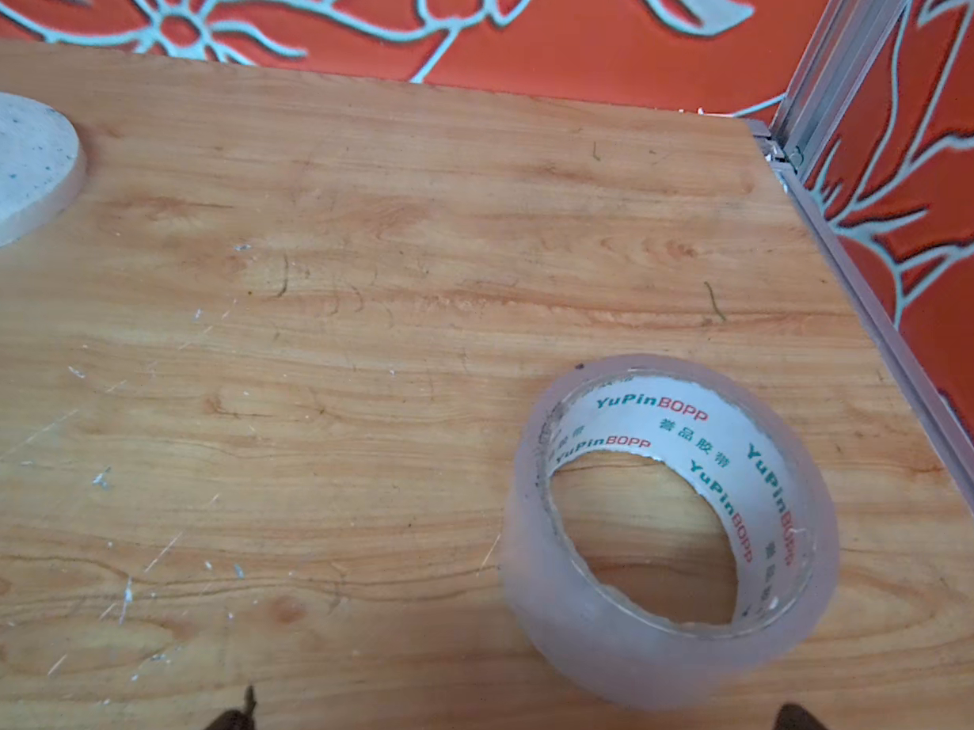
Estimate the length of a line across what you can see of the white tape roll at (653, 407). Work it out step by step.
True span ≈ 9.1 cm
Edges: (570, 373), (739, 671)
Span in pixels = √((739 − 570)² + (671 − 373)²) = 343 px
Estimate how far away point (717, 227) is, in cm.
31.9
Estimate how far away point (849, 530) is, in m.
0.209
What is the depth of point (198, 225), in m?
0.260
